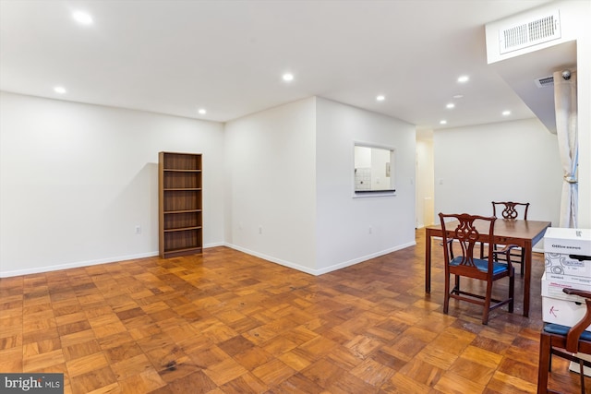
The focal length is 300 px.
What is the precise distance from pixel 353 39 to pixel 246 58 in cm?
105

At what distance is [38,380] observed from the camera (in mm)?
1890

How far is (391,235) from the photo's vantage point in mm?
5422

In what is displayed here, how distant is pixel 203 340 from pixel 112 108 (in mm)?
4108

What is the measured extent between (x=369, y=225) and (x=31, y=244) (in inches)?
196

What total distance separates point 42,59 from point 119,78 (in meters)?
0.70

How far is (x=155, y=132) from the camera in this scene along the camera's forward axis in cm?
515

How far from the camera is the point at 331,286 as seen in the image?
361cm

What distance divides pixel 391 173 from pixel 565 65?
3.32 metres

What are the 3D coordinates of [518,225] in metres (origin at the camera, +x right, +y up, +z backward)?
(2.64, -0.34, -3.49)

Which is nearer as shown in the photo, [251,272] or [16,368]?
[16,368]

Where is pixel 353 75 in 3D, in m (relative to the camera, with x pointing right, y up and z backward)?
(0.65, 1.38, -3.33)

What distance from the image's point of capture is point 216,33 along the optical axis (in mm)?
2418

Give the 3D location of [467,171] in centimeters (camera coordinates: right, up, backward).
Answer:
(372, 56, -637)

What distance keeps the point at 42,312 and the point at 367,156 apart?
611cm

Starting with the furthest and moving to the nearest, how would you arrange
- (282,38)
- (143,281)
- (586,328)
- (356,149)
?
(356,149) → (143,281) → (282,38) → (586,328)

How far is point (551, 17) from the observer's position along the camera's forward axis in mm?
2006

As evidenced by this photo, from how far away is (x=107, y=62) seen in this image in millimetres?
2977

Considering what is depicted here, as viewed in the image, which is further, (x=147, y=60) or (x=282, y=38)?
(x=147, y=60)

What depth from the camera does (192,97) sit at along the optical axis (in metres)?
4.21

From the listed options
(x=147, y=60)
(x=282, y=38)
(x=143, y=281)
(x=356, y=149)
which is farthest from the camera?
(x=356, y=149)

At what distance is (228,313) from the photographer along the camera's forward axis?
286 cm

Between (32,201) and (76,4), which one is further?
(32,201)
